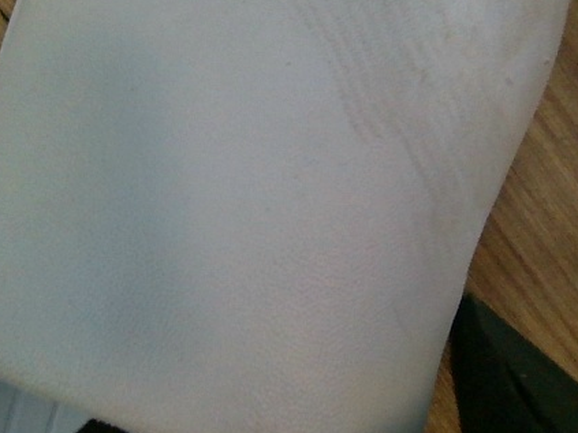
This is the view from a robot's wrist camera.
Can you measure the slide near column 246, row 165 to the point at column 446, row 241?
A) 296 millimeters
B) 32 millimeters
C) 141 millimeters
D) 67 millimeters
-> B
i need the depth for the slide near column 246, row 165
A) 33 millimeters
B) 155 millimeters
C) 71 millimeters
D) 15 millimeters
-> C
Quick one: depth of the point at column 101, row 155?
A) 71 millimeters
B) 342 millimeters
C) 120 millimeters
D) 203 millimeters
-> A
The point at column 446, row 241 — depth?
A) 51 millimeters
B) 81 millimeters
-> B
